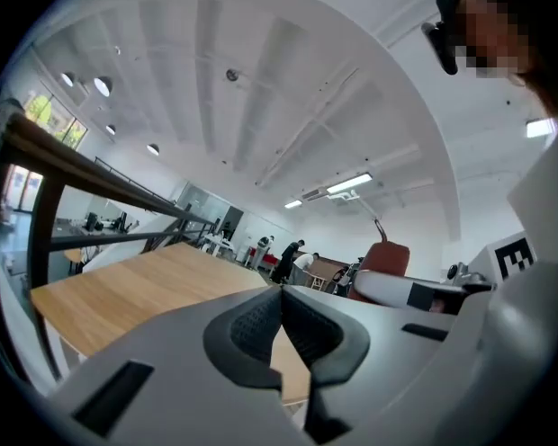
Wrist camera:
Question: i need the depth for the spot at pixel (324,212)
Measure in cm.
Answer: 530.6 centimetres

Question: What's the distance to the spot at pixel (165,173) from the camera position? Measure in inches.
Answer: 200.2 inches

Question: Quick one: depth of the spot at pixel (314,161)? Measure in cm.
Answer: 331.5 centimetres

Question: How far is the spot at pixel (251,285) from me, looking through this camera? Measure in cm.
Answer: 92.5 centimetres

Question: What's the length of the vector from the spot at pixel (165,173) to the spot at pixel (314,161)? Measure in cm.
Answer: 656.0 centimetres

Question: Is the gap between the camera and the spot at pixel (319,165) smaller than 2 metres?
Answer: no

